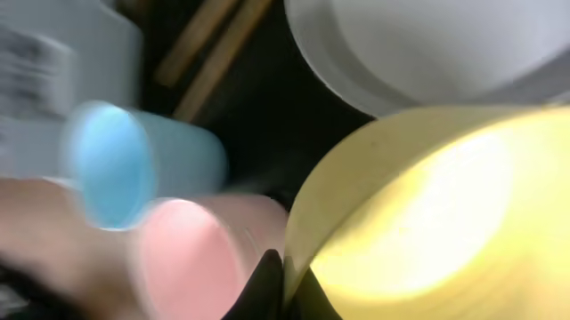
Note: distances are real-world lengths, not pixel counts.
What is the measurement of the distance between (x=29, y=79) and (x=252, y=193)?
7.68 inches

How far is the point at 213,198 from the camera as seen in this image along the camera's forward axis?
0.168 metres

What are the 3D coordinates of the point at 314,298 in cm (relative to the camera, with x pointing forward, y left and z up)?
(6.2, -0.7, -3.0)

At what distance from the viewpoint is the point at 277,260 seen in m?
0.084

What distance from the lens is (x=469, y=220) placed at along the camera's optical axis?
0.429ft

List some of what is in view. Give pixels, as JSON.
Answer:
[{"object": "bowl", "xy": [427, 204]}]

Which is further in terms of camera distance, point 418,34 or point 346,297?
point 418,34

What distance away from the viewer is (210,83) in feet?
0.796

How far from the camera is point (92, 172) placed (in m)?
0.198

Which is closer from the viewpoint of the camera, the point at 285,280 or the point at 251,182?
the point at 285,280

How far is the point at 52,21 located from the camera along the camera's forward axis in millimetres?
225

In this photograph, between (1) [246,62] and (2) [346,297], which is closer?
(2) [346,297]

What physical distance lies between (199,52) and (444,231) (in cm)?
22.3

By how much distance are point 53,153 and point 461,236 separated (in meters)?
0.297

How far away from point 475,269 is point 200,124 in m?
0.213

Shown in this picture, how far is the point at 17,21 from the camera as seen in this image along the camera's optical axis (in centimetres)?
20.8

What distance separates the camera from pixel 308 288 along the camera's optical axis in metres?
0.067

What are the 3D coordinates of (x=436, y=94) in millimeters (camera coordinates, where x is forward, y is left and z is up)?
(170, -91, 38)
